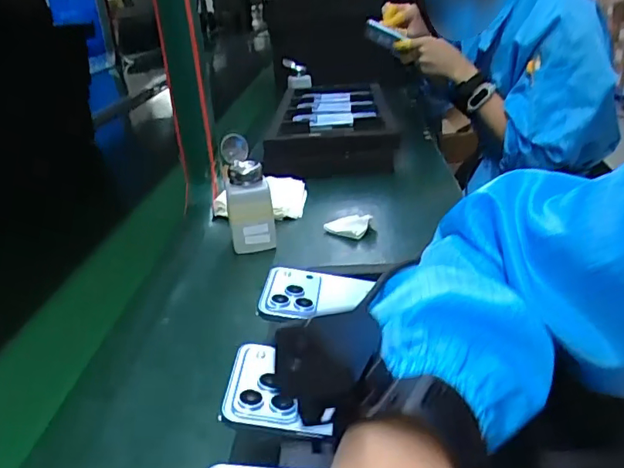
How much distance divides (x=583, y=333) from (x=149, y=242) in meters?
0.498

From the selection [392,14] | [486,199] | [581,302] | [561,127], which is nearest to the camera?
[581,302]

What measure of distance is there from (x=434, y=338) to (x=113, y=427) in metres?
0.259

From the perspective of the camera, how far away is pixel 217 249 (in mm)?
668

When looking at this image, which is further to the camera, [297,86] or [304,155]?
[297,86]

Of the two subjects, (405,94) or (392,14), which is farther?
(405,94)

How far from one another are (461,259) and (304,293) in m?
0.190

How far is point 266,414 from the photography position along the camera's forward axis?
335 mm

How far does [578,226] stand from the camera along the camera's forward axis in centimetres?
29.0

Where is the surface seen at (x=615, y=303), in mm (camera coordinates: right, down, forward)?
(153, 35, 272)

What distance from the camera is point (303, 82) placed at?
4.052 feet

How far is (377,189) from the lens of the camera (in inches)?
31.96

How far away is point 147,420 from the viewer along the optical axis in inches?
15.69

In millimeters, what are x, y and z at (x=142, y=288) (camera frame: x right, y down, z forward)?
(-181, 58, 574)

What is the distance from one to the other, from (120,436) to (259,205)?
0.296m

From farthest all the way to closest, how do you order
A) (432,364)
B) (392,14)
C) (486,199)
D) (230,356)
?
(392,14)
(230,356)
(486,199)
(432,364)

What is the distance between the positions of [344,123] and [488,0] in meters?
0.335

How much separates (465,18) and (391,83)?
295 millimetres

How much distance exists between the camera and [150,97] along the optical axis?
1.681m

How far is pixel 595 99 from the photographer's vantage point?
0.815 meters

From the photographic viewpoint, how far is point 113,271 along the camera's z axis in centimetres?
57.8

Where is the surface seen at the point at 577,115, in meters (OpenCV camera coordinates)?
(0.405, -0.181, 0.822)

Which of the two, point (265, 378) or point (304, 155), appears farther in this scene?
point (304, 155)
